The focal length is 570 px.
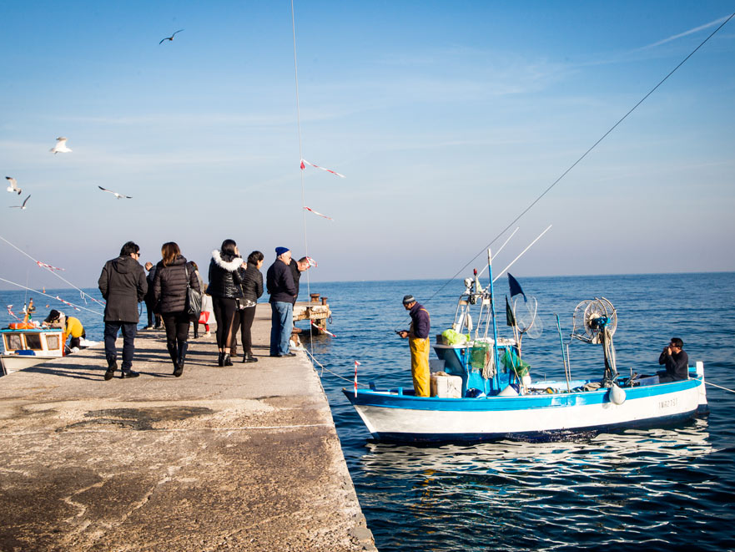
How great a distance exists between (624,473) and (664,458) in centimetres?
144

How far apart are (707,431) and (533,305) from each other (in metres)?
5.77

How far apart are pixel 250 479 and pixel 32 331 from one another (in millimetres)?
18675

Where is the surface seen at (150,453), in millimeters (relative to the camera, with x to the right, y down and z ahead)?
(-1556, 1277, 4120)

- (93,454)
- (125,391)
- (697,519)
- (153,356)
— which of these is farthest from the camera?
(153,356)

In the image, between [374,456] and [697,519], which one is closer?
[697,519]

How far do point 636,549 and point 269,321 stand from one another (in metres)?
15.7

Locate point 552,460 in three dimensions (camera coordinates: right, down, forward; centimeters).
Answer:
(373, 371, 1147)

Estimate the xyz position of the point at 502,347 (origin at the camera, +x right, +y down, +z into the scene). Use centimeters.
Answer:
(297, 158, 1255)

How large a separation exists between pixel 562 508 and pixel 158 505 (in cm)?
770

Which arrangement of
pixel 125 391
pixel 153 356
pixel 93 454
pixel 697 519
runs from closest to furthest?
pixel 93 454
pixel 125 391
pixel 697 519
pixel 153 356

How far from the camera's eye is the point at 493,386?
1272cm

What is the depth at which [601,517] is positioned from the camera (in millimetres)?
8805

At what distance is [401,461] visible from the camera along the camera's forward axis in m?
11.6

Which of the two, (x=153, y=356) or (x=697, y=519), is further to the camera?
(x=153, y=356)

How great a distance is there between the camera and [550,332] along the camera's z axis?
125 ft

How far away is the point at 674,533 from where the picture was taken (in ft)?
27.2

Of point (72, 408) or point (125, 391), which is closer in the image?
point (72, 408)

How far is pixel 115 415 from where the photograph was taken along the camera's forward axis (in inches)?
209

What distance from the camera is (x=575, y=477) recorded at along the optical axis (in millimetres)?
10560

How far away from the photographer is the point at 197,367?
8959 millimetres

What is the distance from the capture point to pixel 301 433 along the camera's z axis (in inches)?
181

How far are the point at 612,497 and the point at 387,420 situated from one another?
4.66 meters
